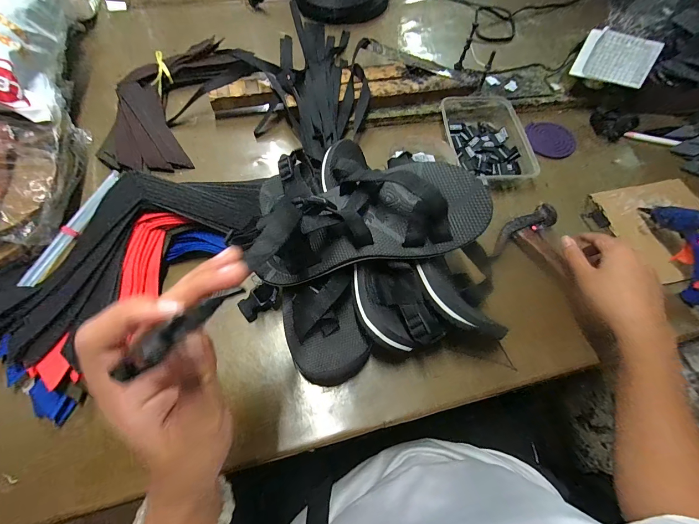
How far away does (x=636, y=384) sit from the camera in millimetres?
314

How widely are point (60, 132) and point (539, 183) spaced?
68.6 centimetres

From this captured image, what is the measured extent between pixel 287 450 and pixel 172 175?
0.395m

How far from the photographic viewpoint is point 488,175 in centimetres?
48.1

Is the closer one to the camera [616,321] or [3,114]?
[616,321]

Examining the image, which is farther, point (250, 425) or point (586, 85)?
point (586, 85)

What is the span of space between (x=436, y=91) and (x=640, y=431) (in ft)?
1.707

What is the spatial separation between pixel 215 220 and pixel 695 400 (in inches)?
27.71

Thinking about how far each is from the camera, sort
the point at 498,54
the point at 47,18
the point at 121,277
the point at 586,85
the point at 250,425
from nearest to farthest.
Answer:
the point at 250,425, the point at 121,277, the point at 47,18, the point at 586,85, the point at 498,54

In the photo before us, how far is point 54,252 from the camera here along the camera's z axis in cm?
37.9

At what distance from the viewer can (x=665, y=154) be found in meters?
0.548

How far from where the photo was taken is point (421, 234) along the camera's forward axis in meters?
0.295

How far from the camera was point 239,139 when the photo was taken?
502 mm

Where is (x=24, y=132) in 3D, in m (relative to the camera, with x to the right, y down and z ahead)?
(-0.403, -0.161, 0.389)

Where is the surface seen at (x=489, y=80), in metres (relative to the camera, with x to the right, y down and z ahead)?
(0.258, -0.336, 0.579)

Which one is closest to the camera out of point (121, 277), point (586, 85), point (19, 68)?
point (121, 277)

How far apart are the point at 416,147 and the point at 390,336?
32.8 centimetres

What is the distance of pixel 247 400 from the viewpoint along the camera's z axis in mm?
326

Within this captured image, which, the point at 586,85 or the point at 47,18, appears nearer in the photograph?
the point at 47,18

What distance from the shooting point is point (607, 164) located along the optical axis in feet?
1.708

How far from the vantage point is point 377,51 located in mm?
544

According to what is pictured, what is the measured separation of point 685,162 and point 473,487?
64.6 cm

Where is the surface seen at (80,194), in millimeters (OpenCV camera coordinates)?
(-370, -92, 430)
